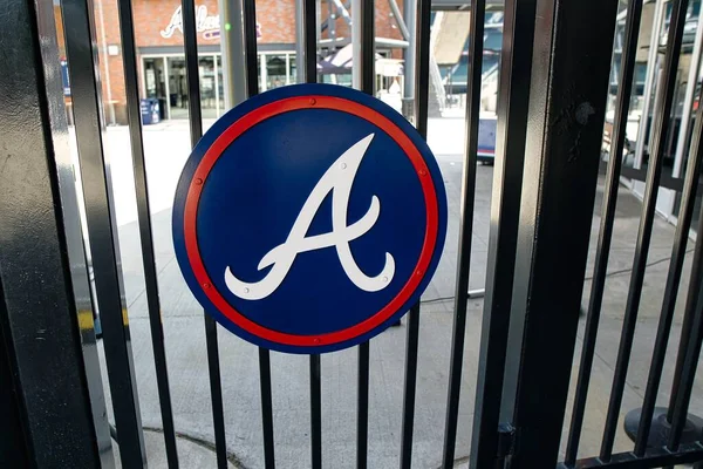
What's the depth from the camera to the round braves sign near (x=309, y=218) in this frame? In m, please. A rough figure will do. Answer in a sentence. Relative to the camera, the round braves sign near (x=309, y=218) sits at a depth of 1.7 m.
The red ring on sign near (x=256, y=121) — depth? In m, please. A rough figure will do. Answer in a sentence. From where the picture was taken, the red ring on sign near (x=256, y=121) is about 1.6 m away.
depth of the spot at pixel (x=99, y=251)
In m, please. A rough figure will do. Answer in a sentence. From the lens, the spot at pixel (x=99, y=251) is about 1.7 m away.
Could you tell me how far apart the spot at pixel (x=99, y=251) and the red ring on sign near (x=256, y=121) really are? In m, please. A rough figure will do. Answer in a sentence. The direct distance between the spot at pixel (x=99, y=251) and the red ring on sign near (x=256, y=121) works out to 0.5 m.
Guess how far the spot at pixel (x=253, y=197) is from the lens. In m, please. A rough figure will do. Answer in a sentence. The spot at pixel (x=253, y=197) is at a depth of 1.6 m.
